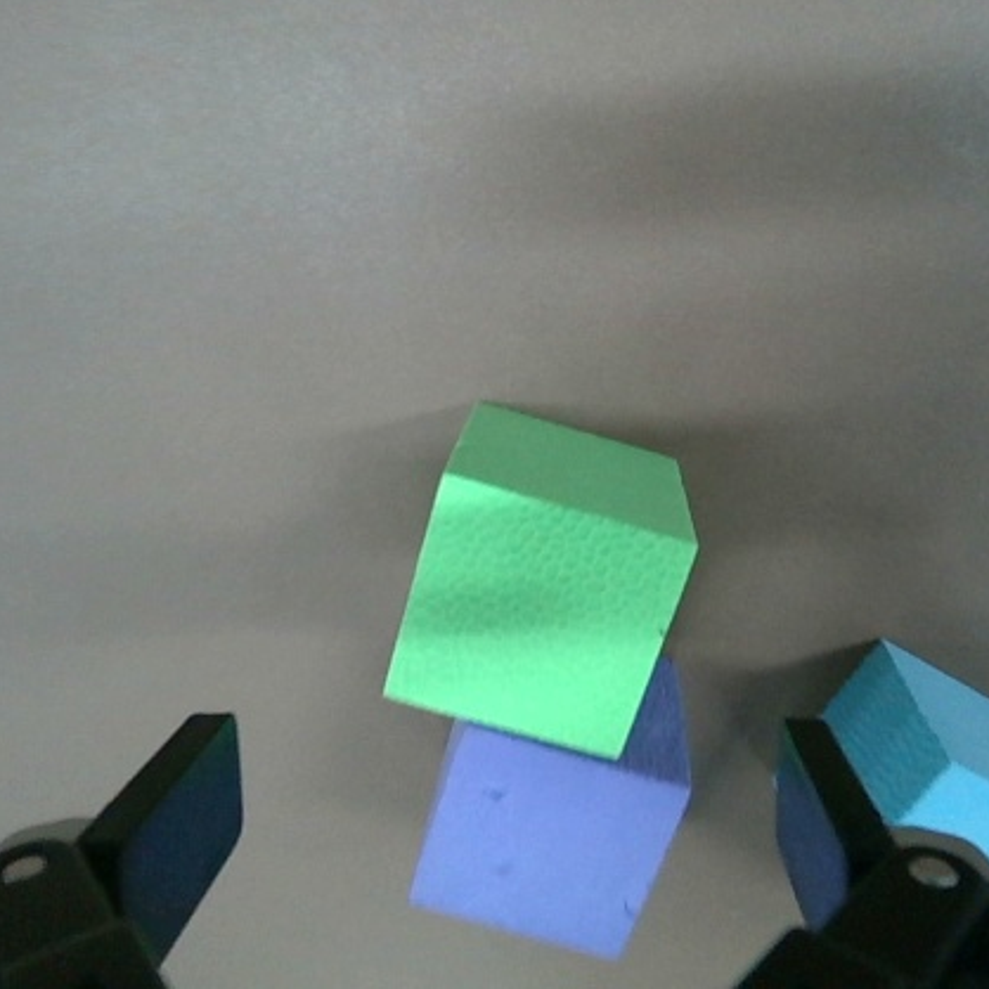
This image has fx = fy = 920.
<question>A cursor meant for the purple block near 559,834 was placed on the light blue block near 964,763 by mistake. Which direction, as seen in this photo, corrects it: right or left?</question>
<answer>left</answer>
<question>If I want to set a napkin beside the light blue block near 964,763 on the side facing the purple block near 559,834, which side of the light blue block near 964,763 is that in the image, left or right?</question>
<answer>left</answer>
